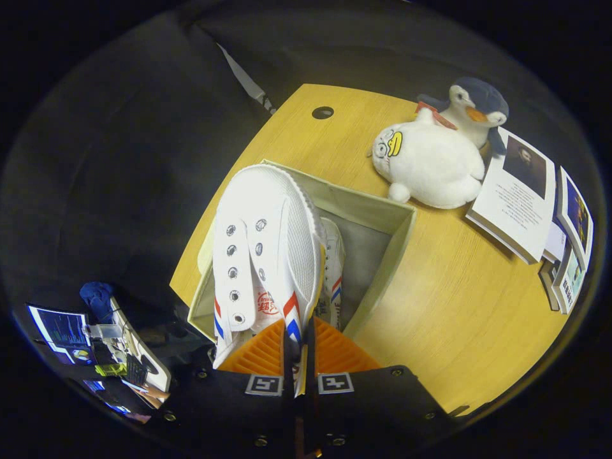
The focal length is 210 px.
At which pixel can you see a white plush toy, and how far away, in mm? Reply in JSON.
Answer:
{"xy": [434, 166], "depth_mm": 235}

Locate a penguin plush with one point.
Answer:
(477,108)

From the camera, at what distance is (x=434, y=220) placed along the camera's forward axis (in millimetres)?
311

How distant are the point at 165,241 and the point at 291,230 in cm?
91.7

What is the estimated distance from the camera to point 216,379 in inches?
2.22

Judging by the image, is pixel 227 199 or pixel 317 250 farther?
pixel 227 199

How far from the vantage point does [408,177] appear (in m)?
0.27

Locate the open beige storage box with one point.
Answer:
(389, 249)

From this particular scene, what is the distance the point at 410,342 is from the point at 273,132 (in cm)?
59.3

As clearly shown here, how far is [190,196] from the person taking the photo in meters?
0.79

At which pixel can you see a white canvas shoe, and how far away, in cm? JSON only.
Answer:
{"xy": [262, 242], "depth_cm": 12.8}

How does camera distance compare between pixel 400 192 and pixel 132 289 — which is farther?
pixel 132 289

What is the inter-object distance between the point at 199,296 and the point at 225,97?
83.0cm

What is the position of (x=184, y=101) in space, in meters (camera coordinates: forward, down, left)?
(0.516, -0.539, 0.428)

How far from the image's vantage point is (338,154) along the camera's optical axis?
39.8cm

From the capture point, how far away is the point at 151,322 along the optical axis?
2.639 ft

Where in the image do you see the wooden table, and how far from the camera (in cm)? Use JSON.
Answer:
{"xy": [458, 306], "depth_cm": 26.0}

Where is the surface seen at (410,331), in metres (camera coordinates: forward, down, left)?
(0.277, 0.190, -0.175)

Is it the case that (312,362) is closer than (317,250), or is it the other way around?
(312,362)

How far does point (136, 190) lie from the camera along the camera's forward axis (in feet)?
1.89

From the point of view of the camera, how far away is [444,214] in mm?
307

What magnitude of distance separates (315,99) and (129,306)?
4.315 ft
